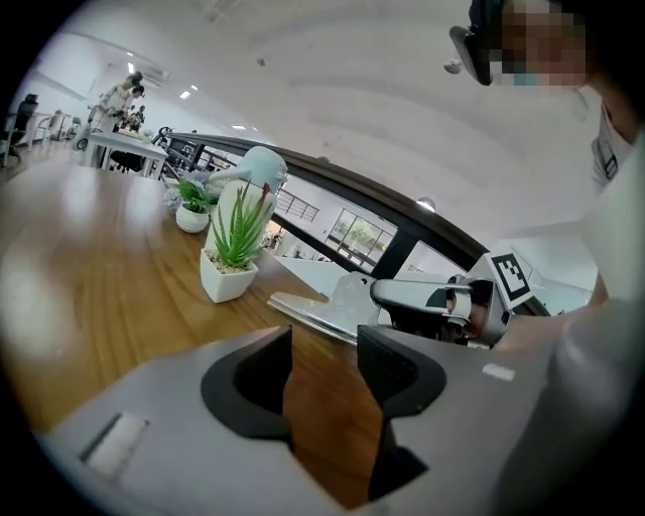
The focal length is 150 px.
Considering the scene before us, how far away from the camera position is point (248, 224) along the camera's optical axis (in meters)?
0.149

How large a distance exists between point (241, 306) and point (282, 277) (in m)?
0.111

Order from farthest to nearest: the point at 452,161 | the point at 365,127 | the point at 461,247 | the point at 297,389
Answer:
the point at 365,127 → the point at 452,161 → the point at 461,247 → the point at 297,389

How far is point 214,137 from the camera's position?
64.0 centimetres

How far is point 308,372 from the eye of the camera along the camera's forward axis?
132 mm

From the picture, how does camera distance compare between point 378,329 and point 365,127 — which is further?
point 365,127

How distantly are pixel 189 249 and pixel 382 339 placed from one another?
274mm

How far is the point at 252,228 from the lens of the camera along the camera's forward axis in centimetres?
15.3

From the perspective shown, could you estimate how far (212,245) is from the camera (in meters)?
0.185

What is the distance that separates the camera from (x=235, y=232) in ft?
0.472

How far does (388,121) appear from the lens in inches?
94.38

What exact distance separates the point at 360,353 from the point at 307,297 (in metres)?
0.171

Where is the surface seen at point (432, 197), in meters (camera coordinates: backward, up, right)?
(-3.454, 1.593, 2.834)

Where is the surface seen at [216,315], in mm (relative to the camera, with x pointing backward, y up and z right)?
(-133, -62, -114)

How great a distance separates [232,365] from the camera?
0.165ft

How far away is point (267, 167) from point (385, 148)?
4112mm

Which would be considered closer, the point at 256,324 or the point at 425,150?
the point at 256,324

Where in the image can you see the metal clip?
[328, 307]
